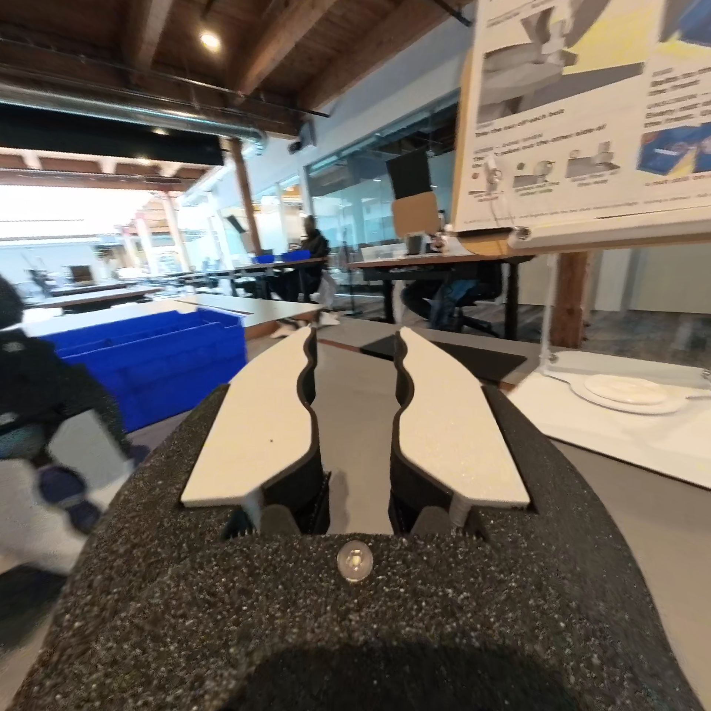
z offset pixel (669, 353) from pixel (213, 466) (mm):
1847
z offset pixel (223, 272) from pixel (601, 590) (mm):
4242
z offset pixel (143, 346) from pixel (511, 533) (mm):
264
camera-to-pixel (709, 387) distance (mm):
291
